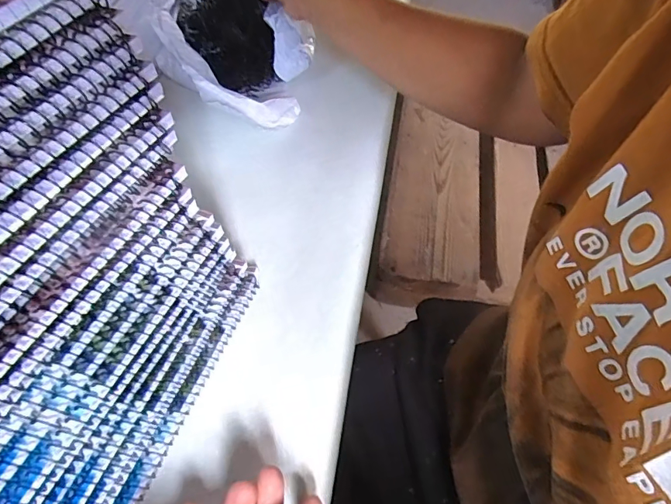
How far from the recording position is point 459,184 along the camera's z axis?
1.255 metres

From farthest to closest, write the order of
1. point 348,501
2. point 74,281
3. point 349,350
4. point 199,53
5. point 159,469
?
point 199,53
point 348,501
point 349,350
point 159,469
point 74,281

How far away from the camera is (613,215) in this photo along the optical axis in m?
0.207

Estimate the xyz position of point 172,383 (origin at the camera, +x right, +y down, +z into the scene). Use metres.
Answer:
(-0.102, 0.081, 0.289)

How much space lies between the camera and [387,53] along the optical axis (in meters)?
0.384

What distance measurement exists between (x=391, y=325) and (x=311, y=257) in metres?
0.891

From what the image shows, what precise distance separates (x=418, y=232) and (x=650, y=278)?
992 mm

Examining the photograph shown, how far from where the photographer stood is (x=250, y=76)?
1.610ft

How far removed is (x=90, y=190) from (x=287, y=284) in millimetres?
183

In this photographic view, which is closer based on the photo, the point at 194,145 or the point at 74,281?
the point at 74,281

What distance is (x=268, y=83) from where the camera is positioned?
49.5 cm

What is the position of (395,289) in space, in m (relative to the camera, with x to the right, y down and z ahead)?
(0.155, 0.094, 1.164)

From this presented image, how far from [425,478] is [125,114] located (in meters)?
0.356

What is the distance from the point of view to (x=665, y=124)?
0.183 metres

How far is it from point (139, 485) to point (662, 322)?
0.946 feet

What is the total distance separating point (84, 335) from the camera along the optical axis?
0.233 meters

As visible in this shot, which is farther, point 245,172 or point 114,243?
point 245,172

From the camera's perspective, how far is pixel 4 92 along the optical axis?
16.2 cm

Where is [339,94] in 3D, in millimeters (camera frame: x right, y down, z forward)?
(5, -182, 502)

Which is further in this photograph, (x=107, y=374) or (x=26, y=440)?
(x=107, y=374)

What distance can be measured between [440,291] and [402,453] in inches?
29.12

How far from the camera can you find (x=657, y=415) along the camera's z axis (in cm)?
17.8

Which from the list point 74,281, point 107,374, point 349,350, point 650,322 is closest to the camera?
point 650,322
